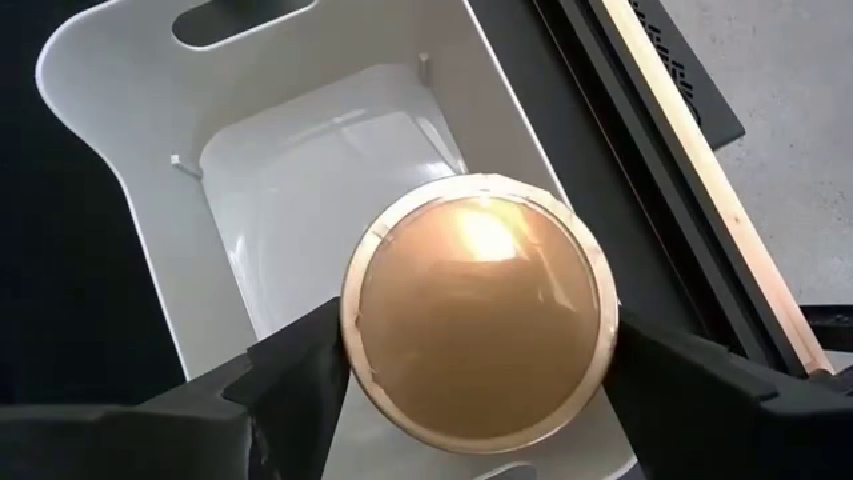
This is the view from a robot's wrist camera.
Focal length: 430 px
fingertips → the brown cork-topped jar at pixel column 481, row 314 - 1.0in
